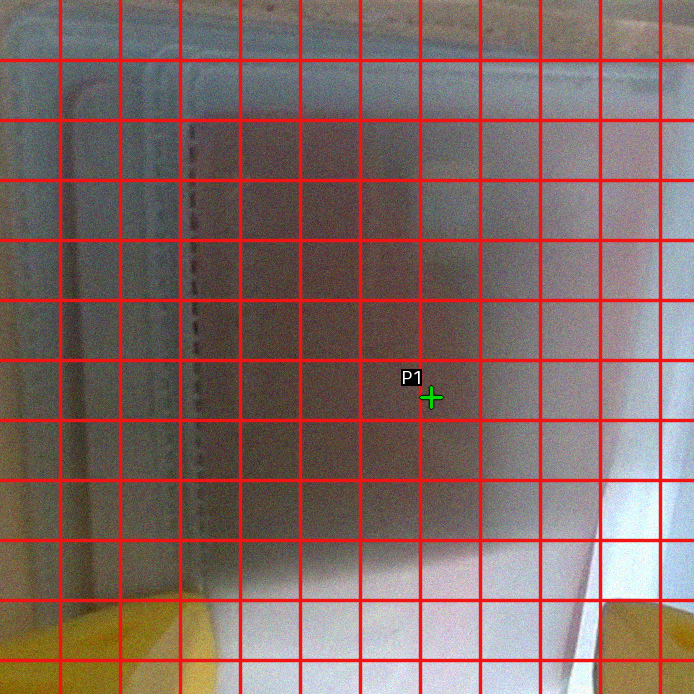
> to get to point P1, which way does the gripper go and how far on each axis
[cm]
Right: 0.3cm, up: 2.4cm and forward: 1.5cm.
